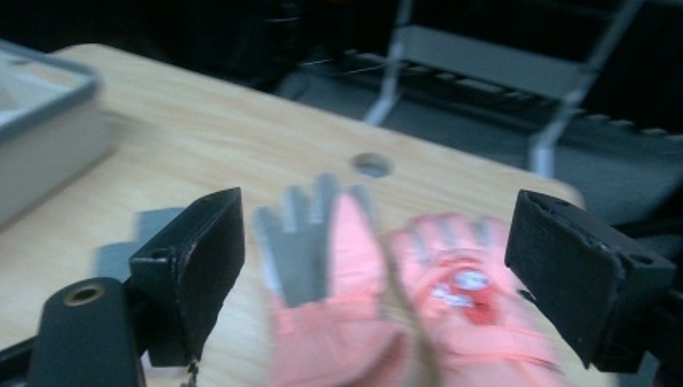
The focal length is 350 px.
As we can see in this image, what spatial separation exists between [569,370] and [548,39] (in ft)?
5.426

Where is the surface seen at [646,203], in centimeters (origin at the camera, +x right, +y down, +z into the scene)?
(121.9, 4.3, 138.5)

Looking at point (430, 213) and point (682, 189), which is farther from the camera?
point (682, 189)

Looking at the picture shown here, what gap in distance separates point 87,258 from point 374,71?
1.915m

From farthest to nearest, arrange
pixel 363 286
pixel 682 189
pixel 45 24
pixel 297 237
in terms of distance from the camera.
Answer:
pixel 45 24, pixel 682 189, pixel 297 237, pixel 363 286

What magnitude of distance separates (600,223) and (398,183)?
345 millimetres

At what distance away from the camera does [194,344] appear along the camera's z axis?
6.7 centimetres

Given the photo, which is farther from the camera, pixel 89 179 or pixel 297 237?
pixel 89 179

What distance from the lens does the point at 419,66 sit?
210.0 cm

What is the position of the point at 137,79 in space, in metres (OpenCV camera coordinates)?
(-0.309, -0.172, 0.529)

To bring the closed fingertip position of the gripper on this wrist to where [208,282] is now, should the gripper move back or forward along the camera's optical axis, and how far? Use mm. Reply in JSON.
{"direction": "back", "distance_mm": 39}

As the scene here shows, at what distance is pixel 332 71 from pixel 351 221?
1.812 meters

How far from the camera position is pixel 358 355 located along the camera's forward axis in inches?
8.65

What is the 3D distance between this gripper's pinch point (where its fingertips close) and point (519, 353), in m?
0.180

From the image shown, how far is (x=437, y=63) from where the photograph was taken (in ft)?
4.735

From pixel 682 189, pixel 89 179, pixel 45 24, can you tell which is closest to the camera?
pixel 89 179

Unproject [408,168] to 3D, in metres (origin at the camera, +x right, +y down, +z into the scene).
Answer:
(0.085, -0.031, 0.442)

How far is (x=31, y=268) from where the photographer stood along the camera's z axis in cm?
29.1

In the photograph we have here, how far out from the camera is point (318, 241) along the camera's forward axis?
0.977ft

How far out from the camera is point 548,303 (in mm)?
81

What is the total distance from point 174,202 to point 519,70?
1434mm

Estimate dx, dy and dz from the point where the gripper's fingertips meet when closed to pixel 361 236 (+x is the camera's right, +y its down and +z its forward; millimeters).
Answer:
(8, 29, 175)

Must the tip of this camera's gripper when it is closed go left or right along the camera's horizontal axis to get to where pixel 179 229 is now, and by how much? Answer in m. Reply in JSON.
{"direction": "left", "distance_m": 0.041}

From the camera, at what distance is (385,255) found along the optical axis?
34.0 cm

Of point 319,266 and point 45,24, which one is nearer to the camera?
point 319,266

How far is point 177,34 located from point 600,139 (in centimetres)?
204.5

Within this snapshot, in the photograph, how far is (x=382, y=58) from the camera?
2.022m
